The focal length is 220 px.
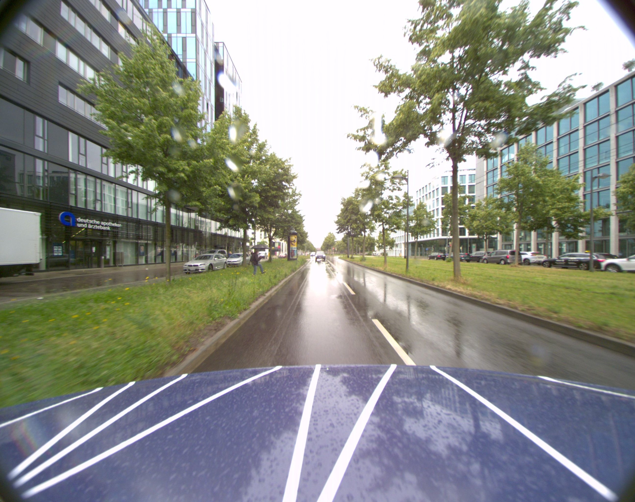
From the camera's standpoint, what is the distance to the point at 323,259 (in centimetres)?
4109

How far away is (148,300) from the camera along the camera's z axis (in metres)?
6.62

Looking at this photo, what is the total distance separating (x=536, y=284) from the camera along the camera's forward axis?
10.3 meters

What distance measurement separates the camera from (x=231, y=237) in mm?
47700

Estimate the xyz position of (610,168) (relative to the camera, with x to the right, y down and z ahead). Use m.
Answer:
(40.15, -11.72, 30.66)

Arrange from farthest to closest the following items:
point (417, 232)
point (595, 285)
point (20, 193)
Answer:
1. point (417, 232)
2. point (20, 193)
3. point (595, 285)

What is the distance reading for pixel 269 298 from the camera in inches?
321

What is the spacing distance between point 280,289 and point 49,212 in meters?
18.4

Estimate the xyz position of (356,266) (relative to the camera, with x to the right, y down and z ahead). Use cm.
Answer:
(436, 146, 2565)

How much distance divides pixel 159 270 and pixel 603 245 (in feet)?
190

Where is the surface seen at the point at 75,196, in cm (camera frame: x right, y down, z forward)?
(-1929, -452, 1769)

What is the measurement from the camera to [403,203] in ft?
55.5

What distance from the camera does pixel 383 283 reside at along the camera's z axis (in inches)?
470

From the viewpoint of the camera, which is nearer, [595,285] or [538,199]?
[595,285]

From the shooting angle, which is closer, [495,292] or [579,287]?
[495,292]

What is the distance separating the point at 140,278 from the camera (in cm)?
1427

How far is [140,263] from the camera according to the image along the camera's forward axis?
80.4 ft

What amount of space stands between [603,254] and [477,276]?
123 feet

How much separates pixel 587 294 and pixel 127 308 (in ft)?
47.4

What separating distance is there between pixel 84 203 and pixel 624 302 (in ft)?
104

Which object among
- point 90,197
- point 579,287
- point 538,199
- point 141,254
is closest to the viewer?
point 579,287

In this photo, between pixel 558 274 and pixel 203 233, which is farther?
pixel 203 233

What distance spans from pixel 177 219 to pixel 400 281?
3067 cm
